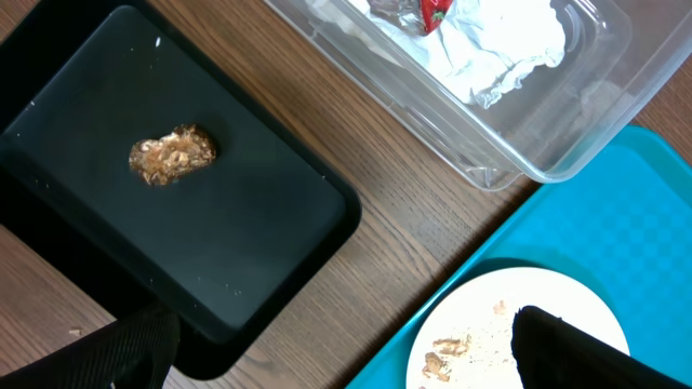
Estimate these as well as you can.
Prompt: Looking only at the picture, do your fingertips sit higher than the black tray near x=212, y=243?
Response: No.

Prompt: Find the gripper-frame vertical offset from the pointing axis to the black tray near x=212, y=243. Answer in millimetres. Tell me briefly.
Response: You'd move 93mm down.

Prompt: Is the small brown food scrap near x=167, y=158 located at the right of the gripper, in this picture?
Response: no

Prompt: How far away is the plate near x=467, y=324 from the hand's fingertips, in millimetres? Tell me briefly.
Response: My estimate: 239mm.

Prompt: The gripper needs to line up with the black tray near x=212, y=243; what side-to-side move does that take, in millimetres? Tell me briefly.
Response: 112mm to the left, more or less.

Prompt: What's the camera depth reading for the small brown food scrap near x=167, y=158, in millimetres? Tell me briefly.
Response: Around 266mm.

